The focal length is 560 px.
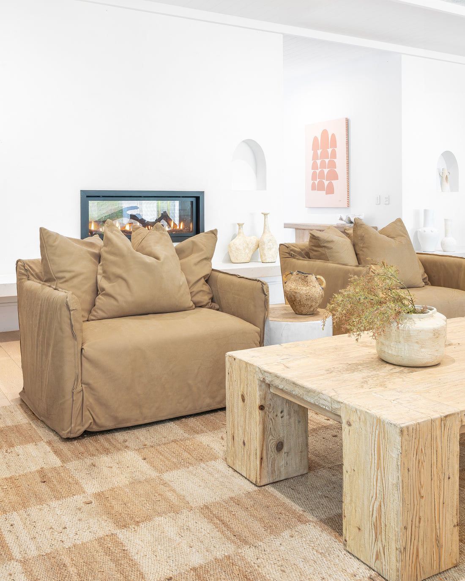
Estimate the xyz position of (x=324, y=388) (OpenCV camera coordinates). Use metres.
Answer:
(0.27, 0.29, 1.66)

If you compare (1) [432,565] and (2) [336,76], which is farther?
(2) [336,76]

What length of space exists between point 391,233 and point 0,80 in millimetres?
3203

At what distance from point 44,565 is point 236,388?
825 mm

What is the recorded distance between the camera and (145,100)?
4949mm

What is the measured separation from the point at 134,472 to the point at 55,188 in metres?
3.16

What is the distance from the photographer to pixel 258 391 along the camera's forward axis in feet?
6.29

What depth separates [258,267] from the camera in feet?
17.1

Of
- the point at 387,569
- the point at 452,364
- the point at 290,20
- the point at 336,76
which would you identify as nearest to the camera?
the point at 387,569

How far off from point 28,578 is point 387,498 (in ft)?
3.16

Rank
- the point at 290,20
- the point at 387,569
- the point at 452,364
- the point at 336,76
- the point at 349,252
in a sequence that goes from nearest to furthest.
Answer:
the point at 387,569 < the point at 452,364 < the point at 349,252 < the point at 290,20 < the point at 336,76

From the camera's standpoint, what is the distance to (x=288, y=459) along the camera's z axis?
2025mm

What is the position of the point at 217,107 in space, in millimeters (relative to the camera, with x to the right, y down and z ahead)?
(-138, -1737, 5312)

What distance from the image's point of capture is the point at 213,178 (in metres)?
5.37

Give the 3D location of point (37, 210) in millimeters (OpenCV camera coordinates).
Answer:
(-1594, -654, 4582)

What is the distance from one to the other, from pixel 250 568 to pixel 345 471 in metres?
0.37

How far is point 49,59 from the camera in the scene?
4.53m

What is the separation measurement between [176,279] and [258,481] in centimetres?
119

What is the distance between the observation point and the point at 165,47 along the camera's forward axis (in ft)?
16.4

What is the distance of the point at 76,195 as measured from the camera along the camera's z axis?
473 cm

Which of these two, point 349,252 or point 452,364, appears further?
point 349,252

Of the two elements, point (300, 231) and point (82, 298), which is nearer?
point (82, 298)

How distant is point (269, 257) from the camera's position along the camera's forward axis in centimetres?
550
